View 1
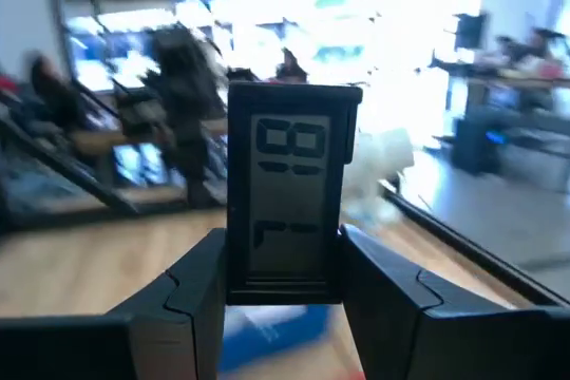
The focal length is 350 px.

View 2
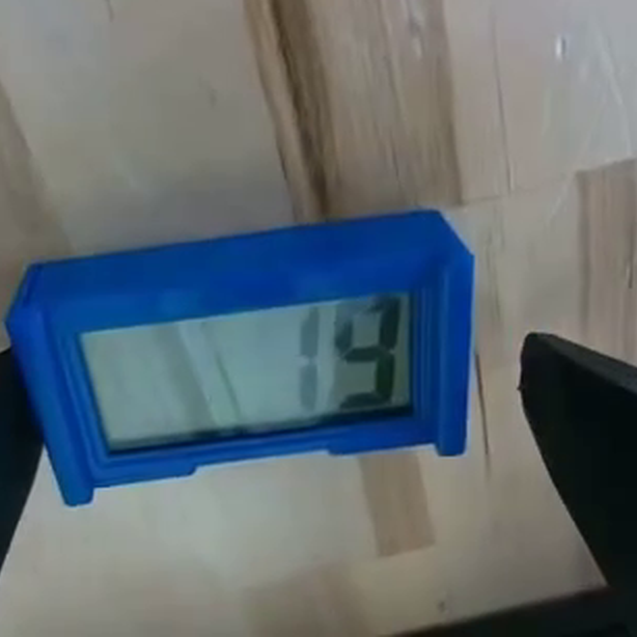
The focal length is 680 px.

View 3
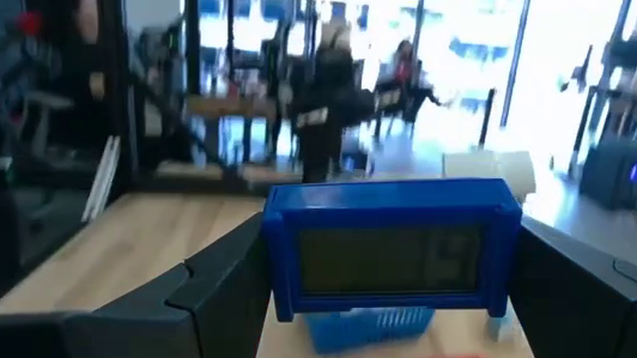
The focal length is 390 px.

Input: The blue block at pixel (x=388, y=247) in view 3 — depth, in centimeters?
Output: Around 9.5 cm.
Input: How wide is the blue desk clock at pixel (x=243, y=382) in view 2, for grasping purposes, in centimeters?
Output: Around 3.6 cm.
